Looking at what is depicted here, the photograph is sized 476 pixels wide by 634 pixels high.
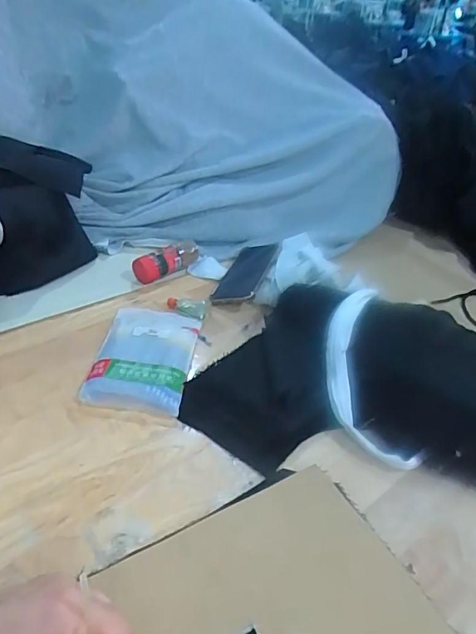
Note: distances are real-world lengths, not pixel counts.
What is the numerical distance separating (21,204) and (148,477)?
0.440 meters

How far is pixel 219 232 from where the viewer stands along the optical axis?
2.749 feet

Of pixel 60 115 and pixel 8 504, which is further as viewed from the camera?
pixel 60 115

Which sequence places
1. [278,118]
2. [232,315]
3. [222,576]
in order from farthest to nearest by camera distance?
[278,118] > [232,315] > [222,576]

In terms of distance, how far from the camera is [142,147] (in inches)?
33.23

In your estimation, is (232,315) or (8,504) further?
(232,315)

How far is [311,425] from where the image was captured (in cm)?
51.6

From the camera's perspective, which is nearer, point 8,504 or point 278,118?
point 8,504

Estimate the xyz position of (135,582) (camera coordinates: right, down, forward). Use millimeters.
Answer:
(-79, 204, 368)

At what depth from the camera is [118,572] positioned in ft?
1.226

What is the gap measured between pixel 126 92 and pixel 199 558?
77.5 cm

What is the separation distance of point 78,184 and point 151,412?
407 millimetres

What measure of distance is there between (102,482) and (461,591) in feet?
1.078

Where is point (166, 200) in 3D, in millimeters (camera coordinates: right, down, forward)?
(-123, -199, 821)

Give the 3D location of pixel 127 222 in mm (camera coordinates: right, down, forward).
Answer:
(-189, -162, 818)

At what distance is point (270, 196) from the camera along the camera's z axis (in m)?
0.849

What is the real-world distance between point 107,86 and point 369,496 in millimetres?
809

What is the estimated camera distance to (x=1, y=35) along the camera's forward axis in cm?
88.2

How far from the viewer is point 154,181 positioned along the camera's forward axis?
32.68 inches

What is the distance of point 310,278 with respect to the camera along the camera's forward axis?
0.683 meters

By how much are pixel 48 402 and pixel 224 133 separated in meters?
0.545

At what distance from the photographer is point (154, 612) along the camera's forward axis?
353 millimetres

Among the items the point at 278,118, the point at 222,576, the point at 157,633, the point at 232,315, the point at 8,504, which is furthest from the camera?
the point at 278,118
